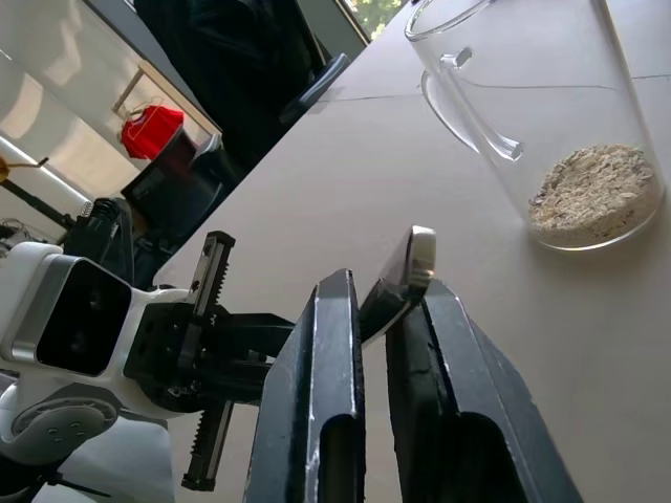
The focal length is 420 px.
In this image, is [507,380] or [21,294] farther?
[21,294]

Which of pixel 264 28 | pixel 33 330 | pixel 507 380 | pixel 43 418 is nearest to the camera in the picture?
pixel 507 380

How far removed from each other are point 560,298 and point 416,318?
148 millimetres

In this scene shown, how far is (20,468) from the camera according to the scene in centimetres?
25.6

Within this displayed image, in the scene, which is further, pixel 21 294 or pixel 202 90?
pixel 202 90

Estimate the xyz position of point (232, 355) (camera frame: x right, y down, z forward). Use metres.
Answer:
(-0.043, 0.045, 0.180)

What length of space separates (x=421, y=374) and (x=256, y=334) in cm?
11.9

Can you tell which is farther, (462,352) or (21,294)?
(21,294)

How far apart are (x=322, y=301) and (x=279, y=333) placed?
0.316 feet

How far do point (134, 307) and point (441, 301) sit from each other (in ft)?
0.500

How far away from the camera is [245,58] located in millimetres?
846

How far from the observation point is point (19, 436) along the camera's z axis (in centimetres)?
23.8

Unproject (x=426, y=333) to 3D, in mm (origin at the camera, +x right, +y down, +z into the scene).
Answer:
(16, 14, 70)

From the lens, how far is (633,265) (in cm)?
17.8

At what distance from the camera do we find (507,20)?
0.455ft

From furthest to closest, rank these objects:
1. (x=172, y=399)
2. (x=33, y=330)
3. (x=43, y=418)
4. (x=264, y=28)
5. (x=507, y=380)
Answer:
(x=264, y=28) > (x=43, y=418) > (x=172, y=399) > (x=33, y=330) > (x=507, y=380)

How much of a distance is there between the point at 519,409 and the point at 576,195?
0.167 m

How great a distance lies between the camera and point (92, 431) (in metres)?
0.254

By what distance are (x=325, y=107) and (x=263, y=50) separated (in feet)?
1.022

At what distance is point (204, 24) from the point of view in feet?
2.688

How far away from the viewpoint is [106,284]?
167mm

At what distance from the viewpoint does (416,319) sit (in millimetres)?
73

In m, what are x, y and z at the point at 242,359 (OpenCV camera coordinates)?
(-0.038, 0.046, 0.178)
